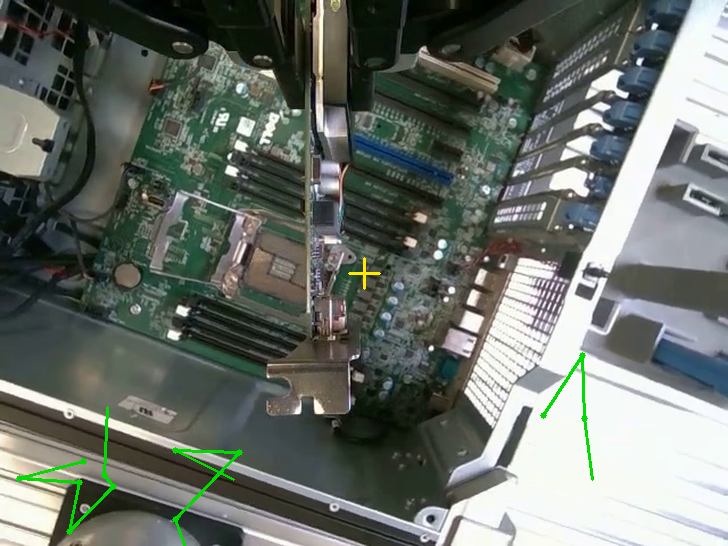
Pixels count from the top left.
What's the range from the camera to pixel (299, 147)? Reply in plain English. Maybe 13.9 inches.
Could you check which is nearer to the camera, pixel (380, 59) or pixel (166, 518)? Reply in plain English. Pixel (380, 59) is closer.
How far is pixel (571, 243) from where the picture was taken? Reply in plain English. Depth: 10.4 inches.
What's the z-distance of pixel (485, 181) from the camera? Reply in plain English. I'd say 14.5 inches.
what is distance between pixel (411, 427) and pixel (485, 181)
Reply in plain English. I'd say 8.5 inches.
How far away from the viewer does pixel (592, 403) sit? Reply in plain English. 16.1 inches, roughly.
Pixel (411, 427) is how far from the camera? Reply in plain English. Estimated at 15.0 inches.
